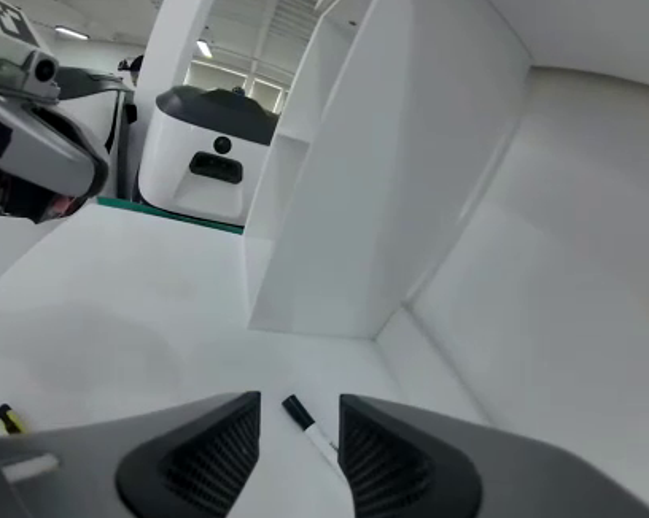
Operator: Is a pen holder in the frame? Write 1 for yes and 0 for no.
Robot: 0
Operator: In terms of distance to the camera, which is greater: the spot at pixel (131,388) or the spot at pixel (105,301)? Reply in plain English.
Robot: Looking at the spot at pixel (131,388) and the spot at pixel (105,301), the one further back is the spot at pixel (105,301).
Operator: Point to the counter.
Robot: (139,307)
